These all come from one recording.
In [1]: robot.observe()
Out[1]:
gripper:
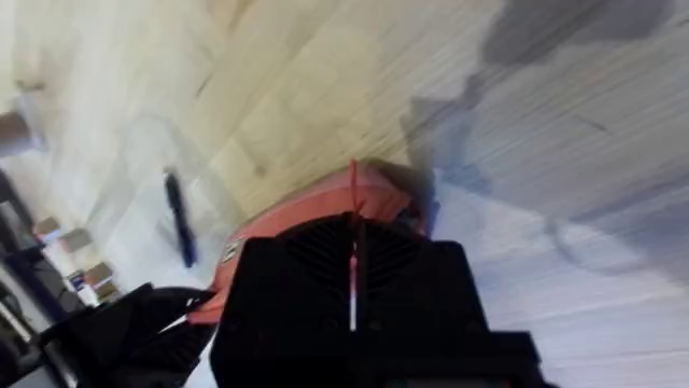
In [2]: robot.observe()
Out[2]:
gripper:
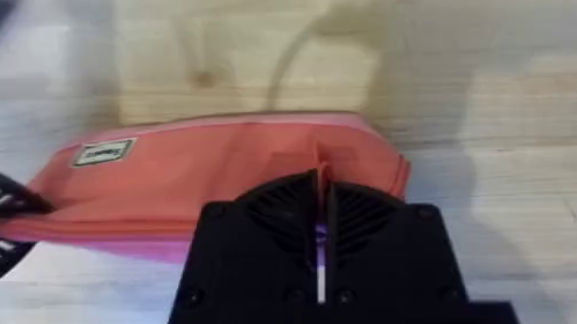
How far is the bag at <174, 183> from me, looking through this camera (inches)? 9 in, roughly.
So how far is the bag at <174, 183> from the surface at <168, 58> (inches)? I'd say 4 in.
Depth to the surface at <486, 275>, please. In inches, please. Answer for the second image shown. About 11 in.
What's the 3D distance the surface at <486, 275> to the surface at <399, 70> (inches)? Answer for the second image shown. About 6 in, straight-line.
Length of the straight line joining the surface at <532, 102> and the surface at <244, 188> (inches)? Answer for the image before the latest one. approx 10 in
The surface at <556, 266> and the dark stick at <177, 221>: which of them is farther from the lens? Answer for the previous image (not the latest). The dark stick at <177, 221> is deeper.
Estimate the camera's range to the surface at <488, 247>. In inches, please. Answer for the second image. I'd estimate 11 in.
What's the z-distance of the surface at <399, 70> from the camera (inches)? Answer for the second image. The camera is 10 in from the surface at <399, 70>.
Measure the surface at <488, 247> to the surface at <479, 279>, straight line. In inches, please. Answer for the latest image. ~1 in
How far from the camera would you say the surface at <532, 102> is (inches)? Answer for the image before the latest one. About 8 in from the camera.
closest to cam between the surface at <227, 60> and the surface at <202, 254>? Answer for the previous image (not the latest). The surface at <227, 60> is the nearer one.
